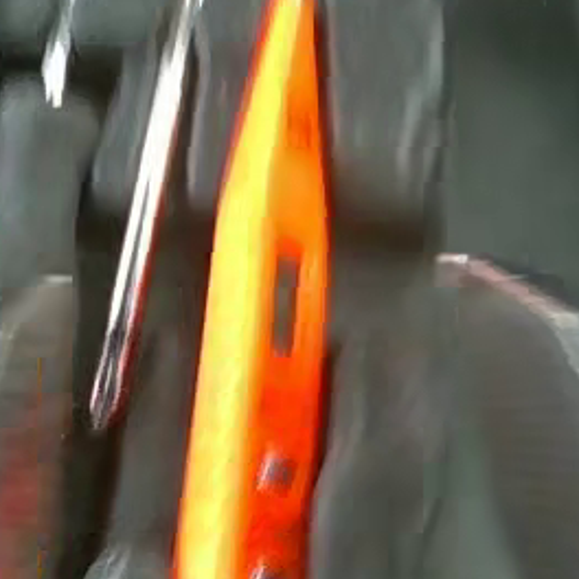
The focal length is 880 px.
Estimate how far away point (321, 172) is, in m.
0.137
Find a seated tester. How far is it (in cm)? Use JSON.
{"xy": [255, 321], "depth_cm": 11.9}
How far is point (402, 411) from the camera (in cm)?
11.6
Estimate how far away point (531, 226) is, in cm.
13.8
